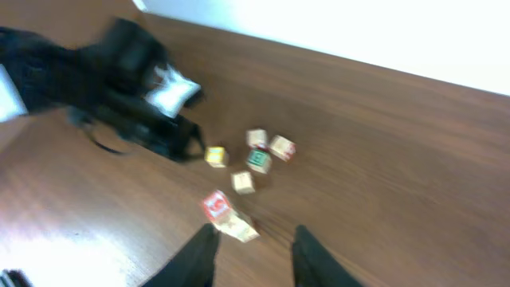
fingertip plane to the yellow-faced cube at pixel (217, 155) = 37.2cm
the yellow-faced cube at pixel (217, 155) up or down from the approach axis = down
